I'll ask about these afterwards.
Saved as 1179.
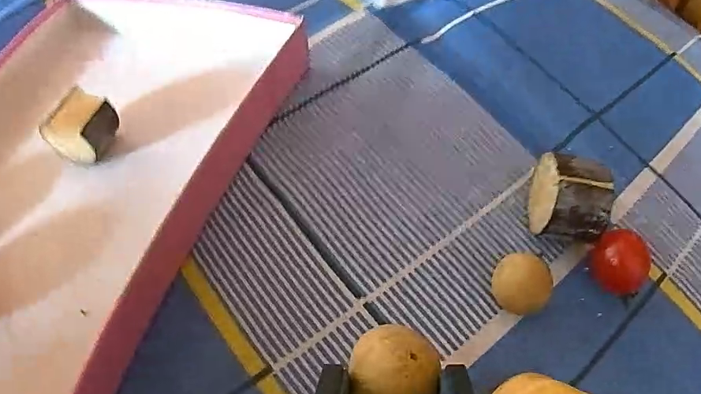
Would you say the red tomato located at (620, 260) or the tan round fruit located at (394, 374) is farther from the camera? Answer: The red tomato
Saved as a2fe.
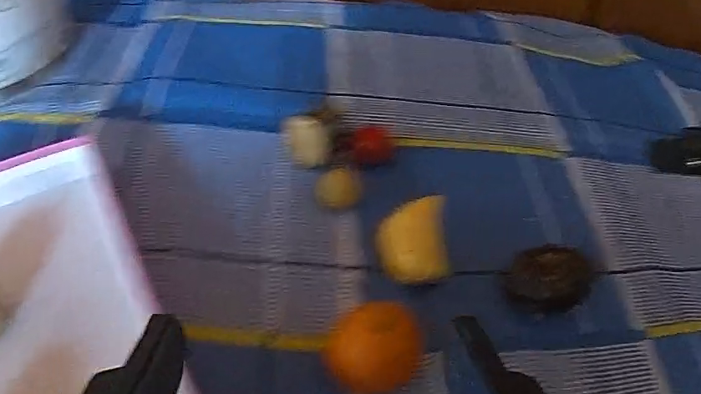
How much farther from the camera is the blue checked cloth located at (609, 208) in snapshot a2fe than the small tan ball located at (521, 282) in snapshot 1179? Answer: 14.9 centimeters
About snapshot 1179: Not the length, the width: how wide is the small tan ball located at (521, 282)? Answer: 2.4 centimeters
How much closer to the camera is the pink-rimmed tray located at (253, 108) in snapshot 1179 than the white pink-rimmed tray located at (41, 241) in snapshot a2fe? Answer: 6.6 centimeters
